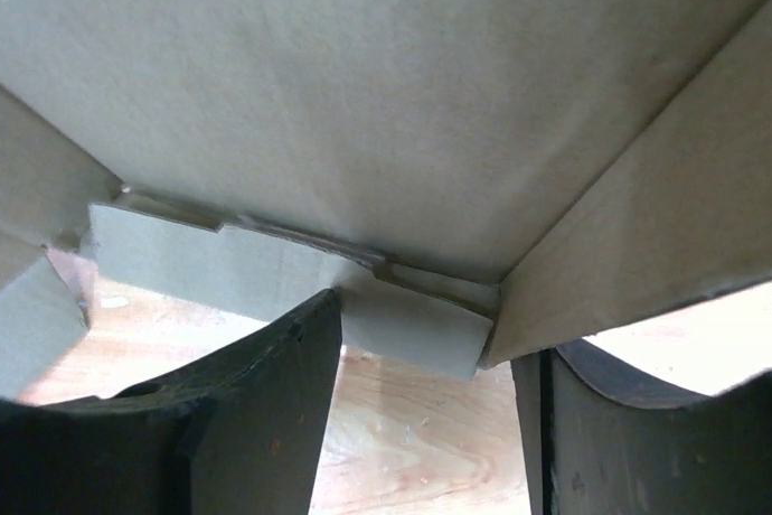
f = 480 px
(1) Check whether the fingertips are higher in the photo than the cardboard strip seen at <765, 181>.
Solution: No.
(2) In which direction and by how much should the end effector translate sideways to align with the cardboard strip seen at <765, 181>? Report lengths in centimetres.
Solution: Looks like 3.7 centimetres to the right.
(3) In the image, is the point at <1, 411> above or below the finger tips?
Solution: The point at <1, 411> appears below the finger tips in the image.
